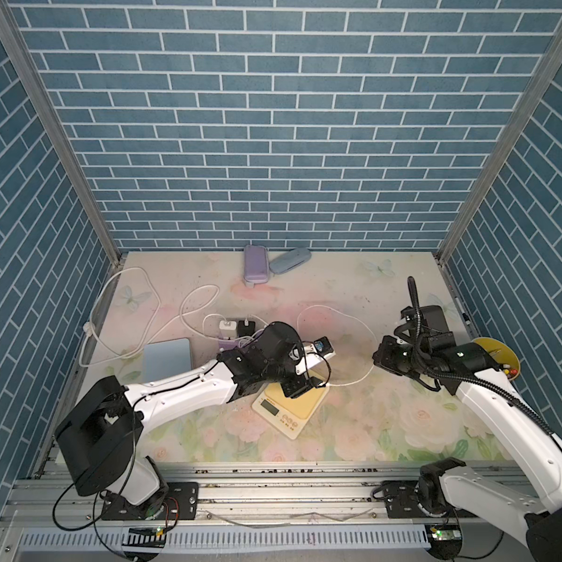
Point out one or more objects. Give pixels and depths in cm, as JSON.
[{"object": "black charger adapter", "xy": [244, 330], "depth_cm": 95.0}, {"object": "white charger adapter", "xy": [229, 329], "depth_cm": 94.0}, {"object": "purple case", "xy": [256, 265], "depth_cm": 117.6}, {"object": "power strip white cord", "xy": [151, 334], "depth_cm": 101.7}, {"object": "grey blue case", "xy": [295, 258], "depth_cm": 119.8}]
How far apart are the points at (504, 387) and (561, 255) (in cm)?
47.3
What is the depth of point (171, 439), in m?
0.840
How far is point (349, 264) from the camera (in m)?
1.217
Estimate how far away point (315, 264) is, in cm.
121.5
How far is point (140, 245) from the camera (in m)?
1.237
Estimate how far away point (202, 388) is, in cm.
53.2
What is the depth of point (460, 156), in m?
0.983
